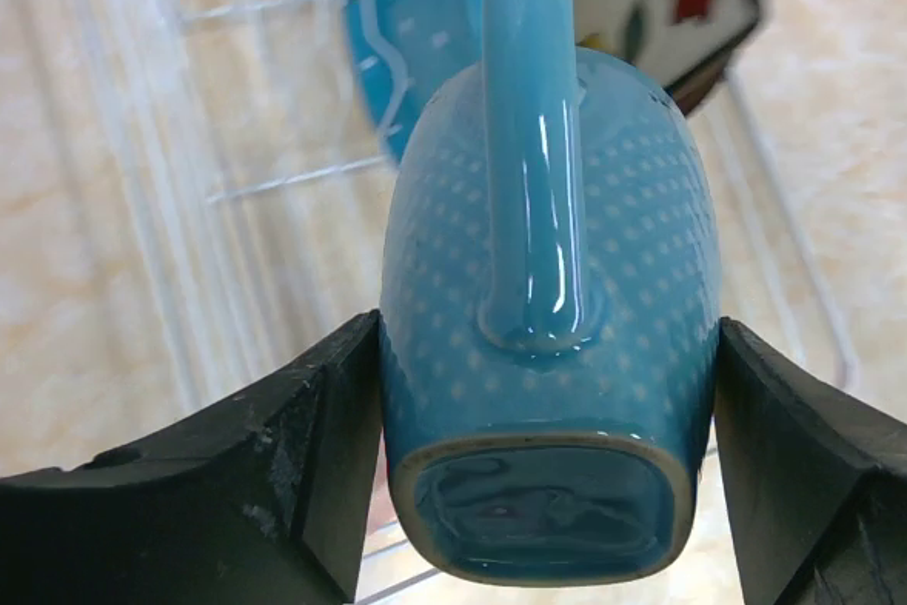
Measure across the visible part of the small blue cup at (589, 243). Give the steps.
True size ≈ 6.5 cm
Edge pixels: (385, 243), (715, 243)
Apparent size = 715 − 385 = 330 px
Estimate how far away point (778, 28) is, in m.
0.52
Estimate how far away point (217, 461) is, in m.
0.07
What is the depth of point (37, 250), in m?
0.36
